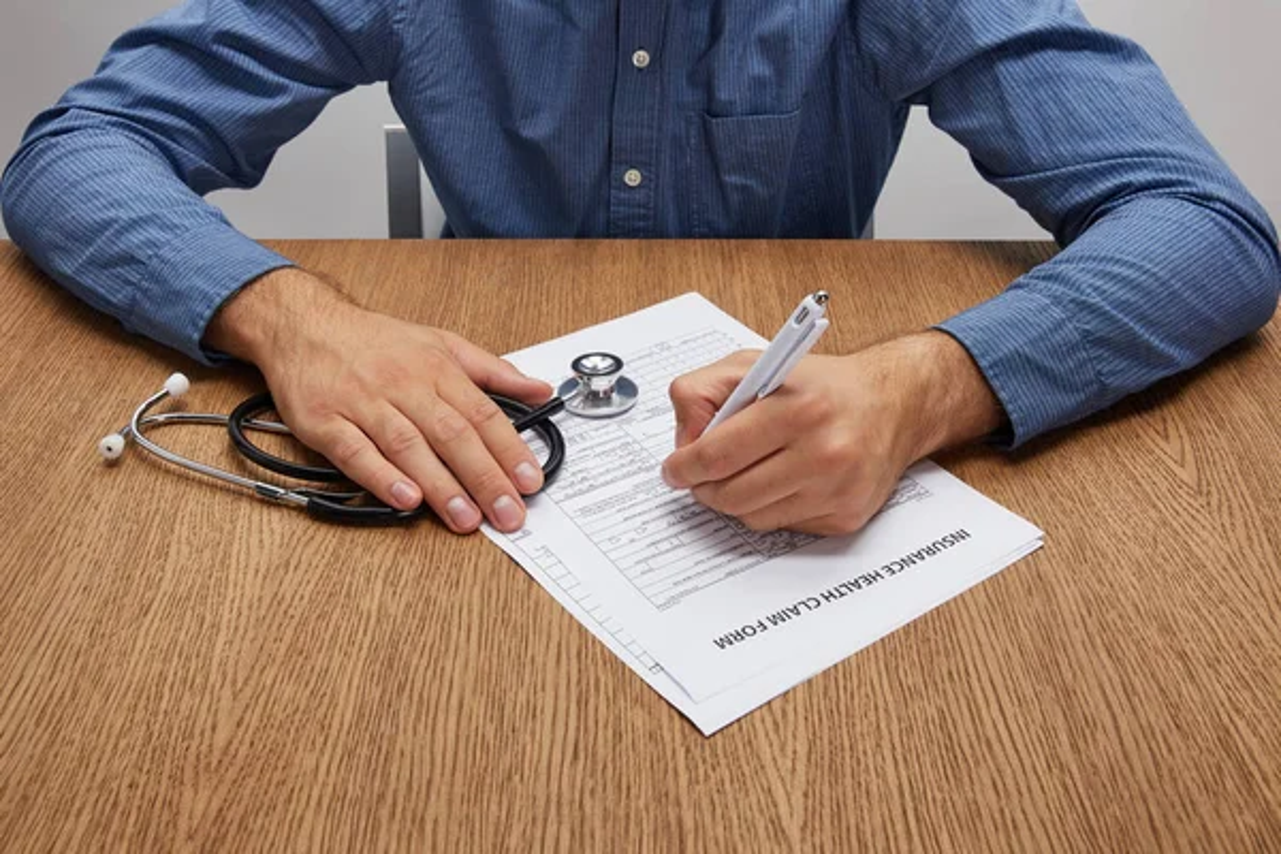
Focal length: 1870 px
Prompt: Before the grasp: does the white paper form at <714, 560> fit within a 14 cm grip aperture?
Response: no

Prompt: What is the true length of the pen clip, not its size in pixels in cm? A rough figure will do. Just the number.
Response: 5

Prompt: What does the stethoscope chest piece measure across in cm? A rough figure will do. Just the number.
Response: 4

